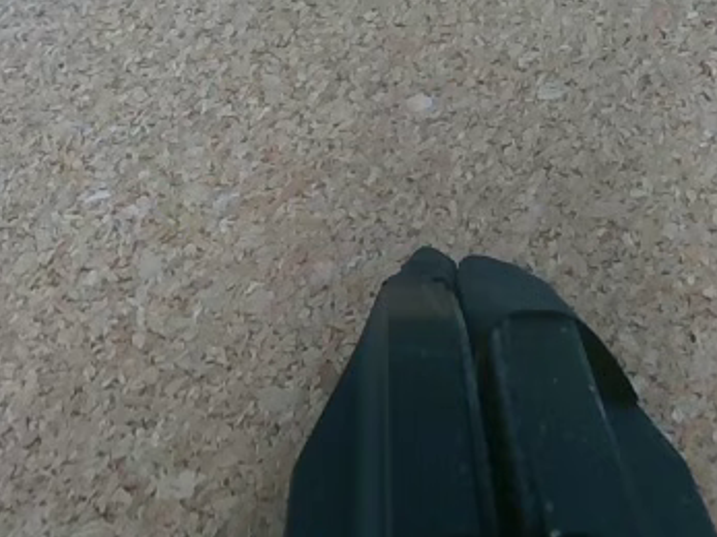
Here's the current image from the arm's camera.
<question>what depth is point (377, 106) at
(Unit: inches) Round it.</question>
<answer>5</answer>
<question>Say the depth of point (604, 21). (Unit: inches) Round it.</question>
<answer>5</answer>
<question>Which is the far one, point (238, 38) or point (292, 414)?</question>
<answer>point (238, 38)</answer>
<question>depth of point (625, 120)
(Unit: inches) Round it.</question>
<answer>4</answer>
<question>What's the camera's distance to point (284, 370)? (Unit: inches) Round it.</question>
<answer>4</answer>
